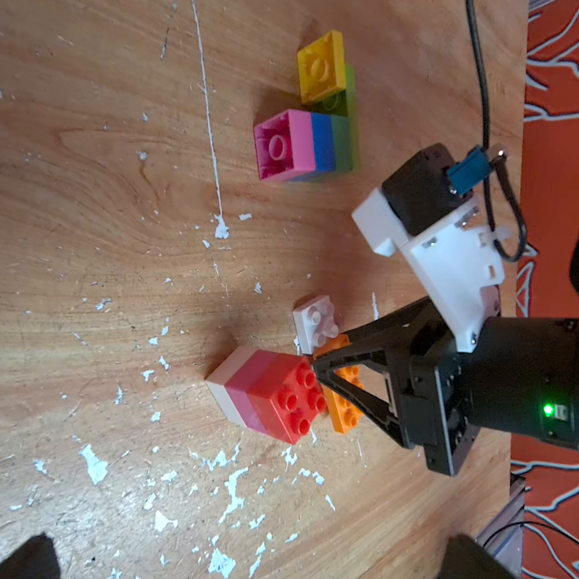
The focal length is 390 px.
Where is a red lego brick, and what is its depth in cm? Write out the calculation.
Position in the image: (285, 395)
Edges: (271, 365), (305, 434)
Apparent size = √((305 - 271)² + (434 - 365)²) = 77 px
Actual size ≈ 3.8 cm
Distance from the camera = focal length · actual size / apparent size = 390 · 3.8 / 77 = 19.2 cm
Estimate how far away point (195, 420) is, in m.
0.231
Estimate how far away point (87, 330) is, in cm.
18.9
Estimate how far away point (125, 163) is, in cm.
19.6
